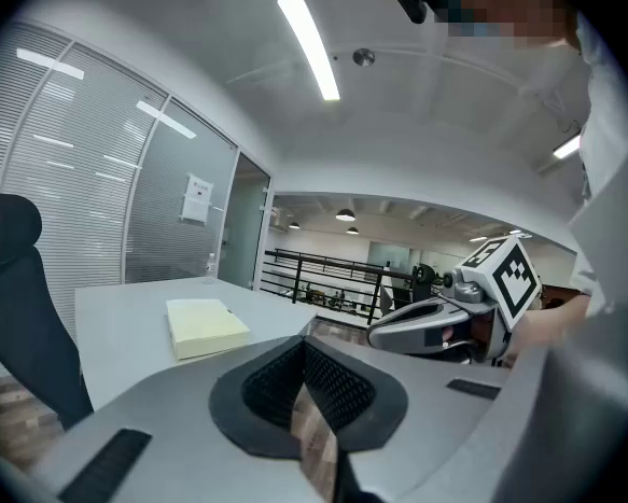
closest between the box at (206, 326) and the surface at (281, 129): the box at (206, 326)
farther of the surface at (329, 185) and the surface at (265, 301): the surface at (329, 185)
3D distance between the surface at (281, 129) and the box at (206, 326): 3.4 m
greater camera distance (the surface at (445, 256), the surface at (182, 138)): the surface at (445, 256)
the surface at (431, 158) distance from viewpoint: 2.1 m
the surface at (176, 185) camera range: 1.2 m
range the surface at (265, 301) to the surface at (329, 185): 2.2 m
